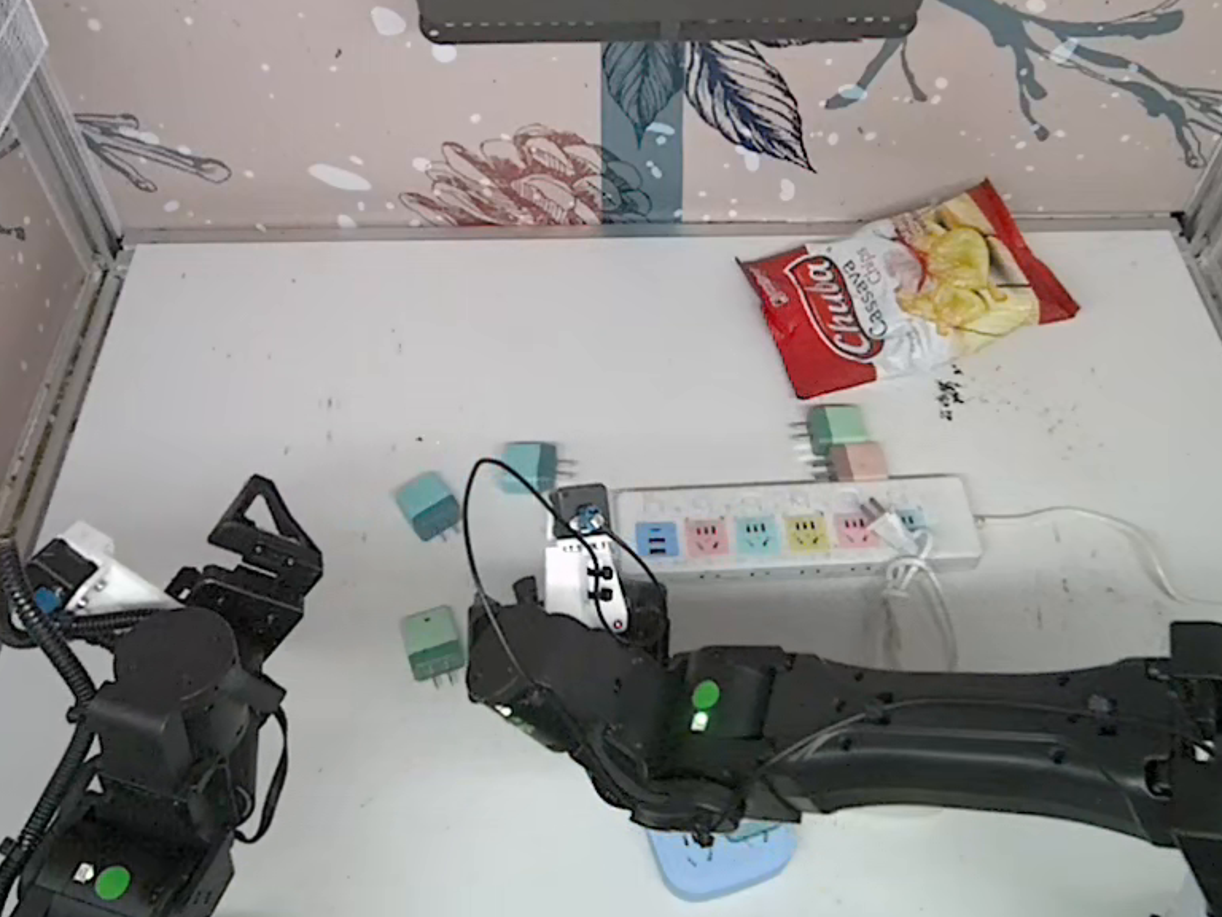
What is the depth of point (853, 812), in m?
0.543
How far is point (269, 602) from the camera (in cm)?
67.3
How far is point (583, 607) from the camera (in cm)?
70.2
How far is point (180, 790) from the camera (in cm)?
55.7
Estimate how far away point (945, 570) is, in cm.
94.3
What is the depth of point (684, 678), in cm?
60.3
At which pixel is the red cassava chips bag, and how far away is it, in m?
(915, 288), 1.105 m
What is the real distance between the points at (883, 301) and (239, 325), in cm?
63.8
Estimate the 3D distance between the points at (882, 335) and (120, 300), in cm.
77.2
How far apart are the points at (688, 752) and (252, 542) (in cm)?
27.9
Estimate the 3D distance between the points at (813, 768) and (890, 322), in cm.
63.7
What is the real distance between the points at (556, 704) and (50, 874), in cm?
25.1
